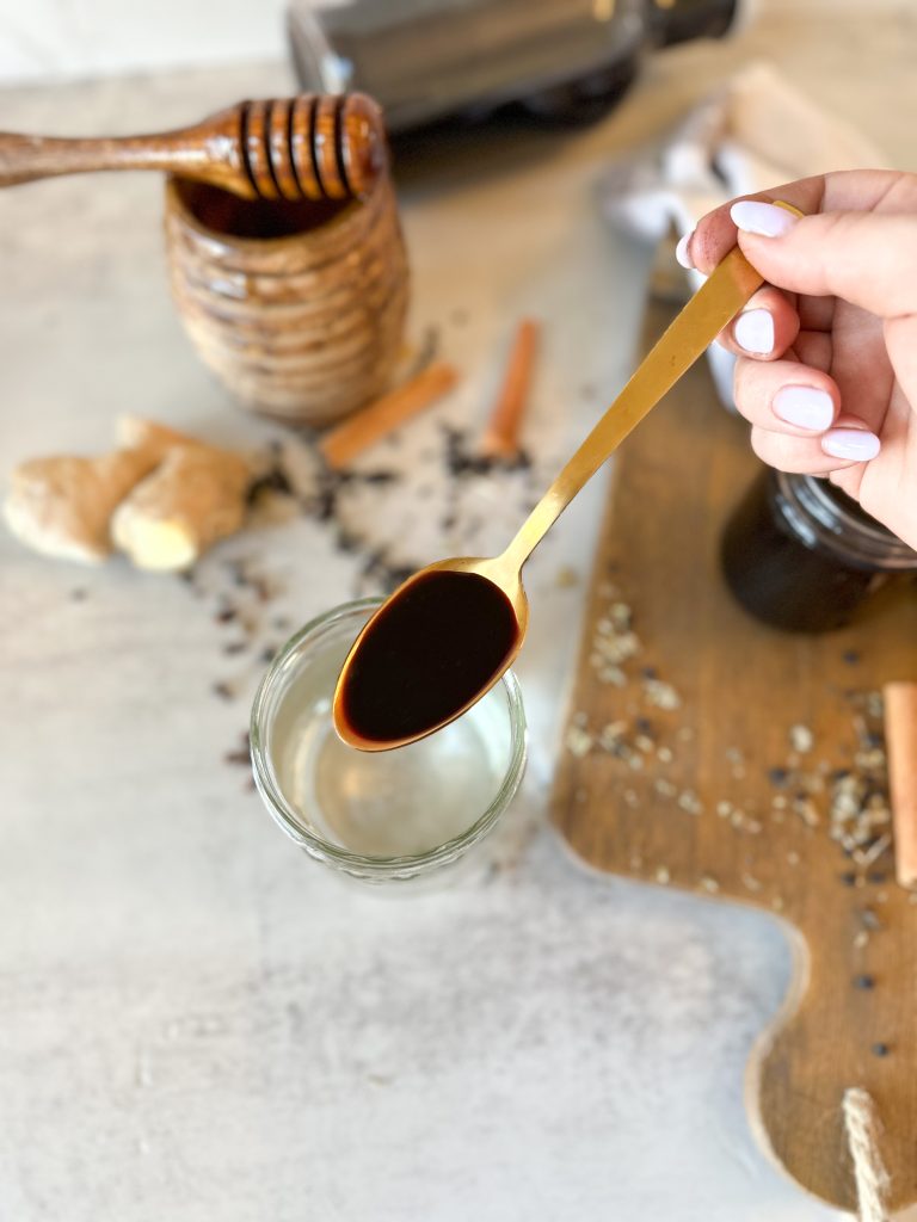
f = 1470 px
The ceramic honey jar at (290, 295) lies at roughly 50.0 centimeters from the camera.
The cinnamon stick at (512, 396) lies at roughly 58.6 centimeters from the camera.
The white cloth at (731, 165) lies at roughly 58.2 centimeters from the camera.
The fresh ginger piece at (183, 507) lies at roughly 53.6 centimeters from the camera.
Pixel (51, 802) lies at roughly 52.8 centimeters from the camera.
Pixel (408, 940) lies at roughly 51.1 centimeters from the camera.
